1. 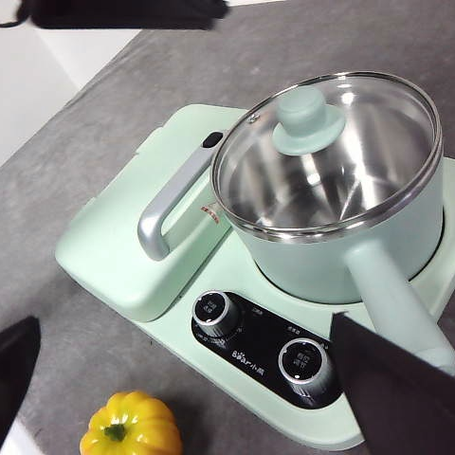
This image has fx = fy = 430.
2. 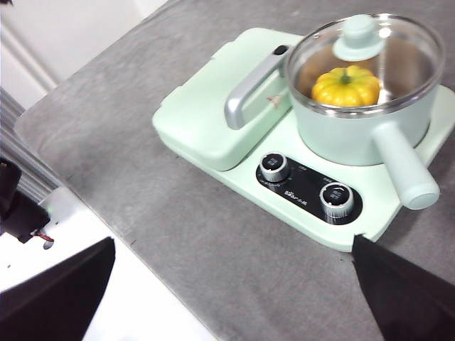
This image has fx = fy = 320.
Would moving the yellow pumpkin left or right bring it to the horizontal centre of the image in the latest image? left
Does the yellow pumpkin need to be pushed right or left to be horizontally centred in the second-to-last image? right
